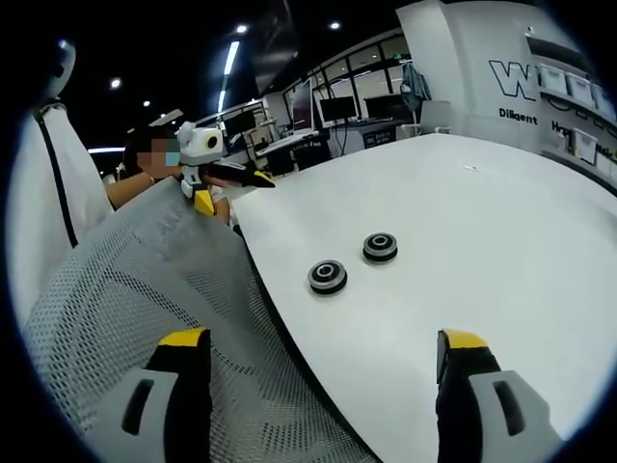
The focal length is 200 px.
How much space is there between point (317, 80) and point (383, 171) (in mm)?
5358

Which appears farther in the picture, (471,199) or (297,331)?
(471,199)

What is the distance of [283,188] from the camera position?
0.583 metres

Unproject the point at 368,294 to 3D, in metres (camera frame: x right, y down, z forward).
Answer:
(0.054, 0.061, 0.205)

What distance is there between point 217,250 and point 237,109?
19.905 ft

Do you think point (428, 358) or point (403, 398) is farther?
point (428, 358)

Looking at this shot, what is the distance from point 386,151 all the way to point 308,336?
725 millimetres

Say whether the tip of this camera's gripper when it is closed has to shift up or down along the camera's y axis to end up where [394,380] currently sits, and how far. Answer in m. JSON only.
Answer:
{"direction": "down", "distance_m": 0.051}

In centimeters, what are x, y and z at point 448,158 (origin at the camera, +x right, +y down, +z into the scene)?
(42.1, -25.2, 52.3)

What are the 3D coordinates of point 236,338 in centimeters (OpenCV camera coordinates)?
(-7.8, 9.7, 16.9)

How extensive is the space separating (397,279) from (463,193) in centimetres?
26.8

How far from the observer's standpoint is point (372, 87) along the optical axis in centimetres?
313.1

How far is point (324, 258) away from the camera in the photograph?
0.274 metres

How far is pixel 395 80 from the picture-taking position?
2635 mm

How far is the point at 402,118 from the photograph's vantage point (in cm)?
219.9

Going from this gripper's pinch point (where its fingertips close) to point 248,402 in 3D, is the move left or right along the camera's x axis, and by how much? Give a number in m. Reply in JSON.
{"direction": "left", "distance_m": 0.054}

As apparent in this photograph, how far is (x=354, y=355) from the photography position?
15.2 centimetres

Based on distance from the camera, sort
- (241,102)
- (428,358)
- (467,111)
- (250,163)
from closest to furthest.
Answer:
(428,358)
(467,111)
(250,163)
(241,102)

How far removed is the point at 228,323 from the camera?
178 mm

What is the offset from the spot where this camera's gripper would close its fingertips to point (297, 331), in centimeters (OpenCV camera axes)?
(-2.4, 3.2, 6.3)

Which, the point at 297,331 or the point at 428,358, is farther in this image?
the point at 297,331

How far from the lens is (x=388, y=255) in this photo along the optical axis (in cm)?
23.0

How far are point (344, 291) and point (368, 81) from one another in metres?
4.402

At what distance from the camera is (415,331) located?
0.504 ft

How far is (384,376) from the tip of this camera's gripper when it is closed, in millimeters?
69

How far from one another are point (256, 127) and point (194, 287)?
4084 mm

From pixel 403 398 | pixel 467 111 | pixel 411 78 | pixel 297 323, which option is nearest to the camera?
pixel 403 398
